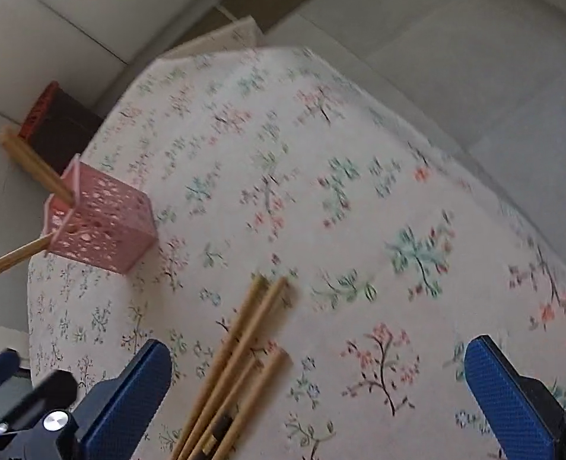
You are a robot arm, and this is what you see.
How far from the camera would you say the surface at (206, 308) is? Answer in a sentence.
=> The range from the camera to the surface at (206, 308) is 29.7 cm.
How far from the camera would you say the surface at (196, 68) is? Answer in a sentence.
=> The range from the camera to the surface at (196, 68) is 43.9 cm.
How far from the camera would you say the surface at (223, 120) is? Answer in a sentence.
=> The range from the camera to the surface at (223, 120) is 36.8 cm.
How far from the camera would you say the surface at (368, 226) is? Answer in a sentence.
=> The range from the camera to the surface at (368, 226) is 24.2 cm.
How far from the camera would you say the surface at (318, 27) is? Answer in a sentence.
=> The range from the camera to the surface at (318, 27) is 74.8 cm.
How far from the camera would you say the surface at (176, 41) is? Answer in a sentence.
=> The range from the camera to the surface at (176, 41) is 109.6 cm.
